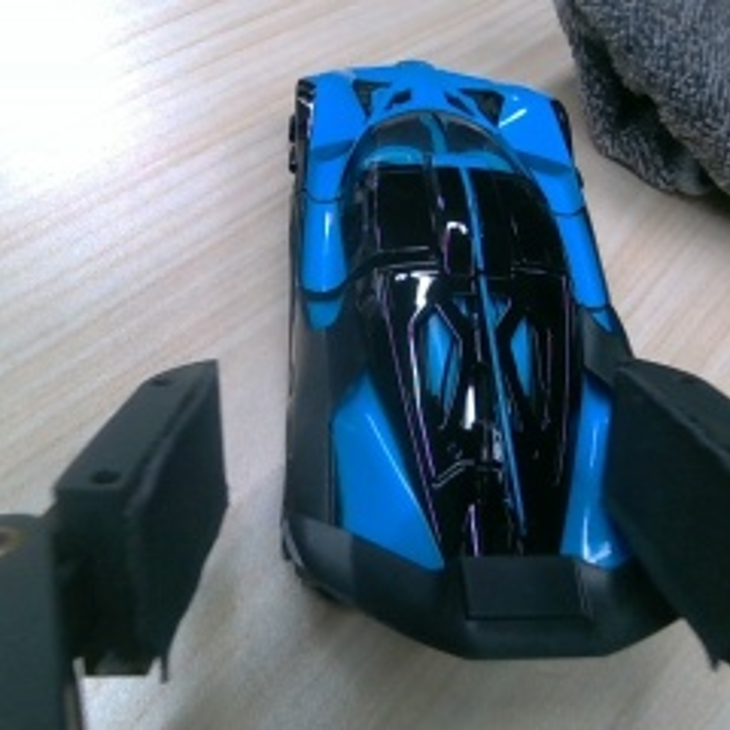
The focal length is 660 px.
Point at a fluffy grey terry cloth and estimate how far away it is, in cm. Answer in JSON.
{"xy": [710, 111], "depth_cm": 16.3}
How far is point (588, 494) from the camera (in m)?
0.10
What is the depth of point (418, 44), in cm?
21.1
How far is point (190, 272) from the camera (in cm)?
15.4
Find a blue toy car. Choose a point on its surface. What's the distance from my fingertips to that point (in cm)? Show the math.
Where the fingertips would meet: pixel (409, 409), depth ≈ 11.4 cm
Blue toy car: pixel (457, 339), depth ≈ 11.3 cm
Forward = object depth - fingertip depth = 11.3 - 11.4 = -0.1 cm
Right of the fingertips ≈ 0.8 cm
Down from the fingertips ≈ -1.2 cm
Distance = sqrt(forward^2 + right^2 + down^2) = sqrt((-0.1)^2 + 0.8^2 + (-1.2)^2) = 1.4 cm
